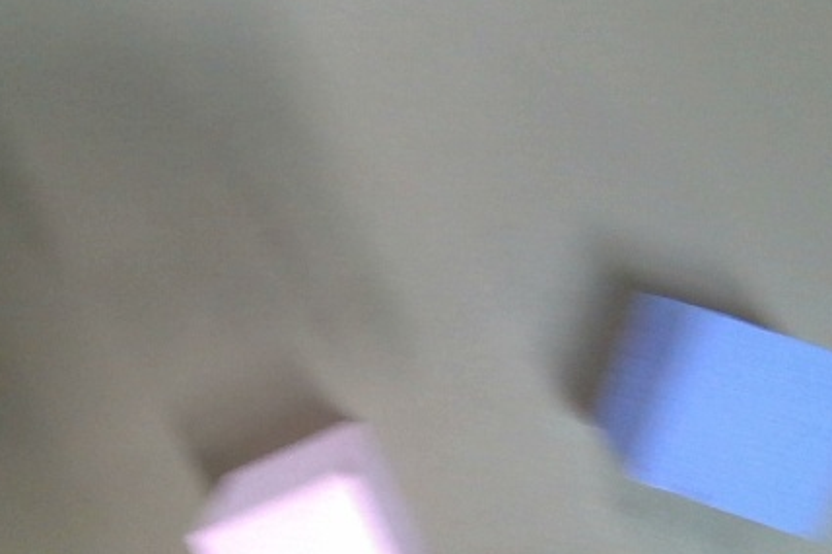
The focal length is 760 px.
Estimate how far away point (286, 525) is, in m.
0.253
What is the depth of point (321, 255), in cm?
30.3
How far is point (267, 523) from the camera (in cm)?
25.3
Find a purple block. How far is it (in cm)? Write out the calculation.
Pixel: (747, 415)
Opposite edges: (708, 507), (769, 330)
Size in pixels = √((769 - 708)² + (507 - 330)²) = 187 px
Physical size ≈ 6.0 cm
Distance = focal length · physical size / size in pixels = 760 · 6.0 / 187 = 24.4 cm
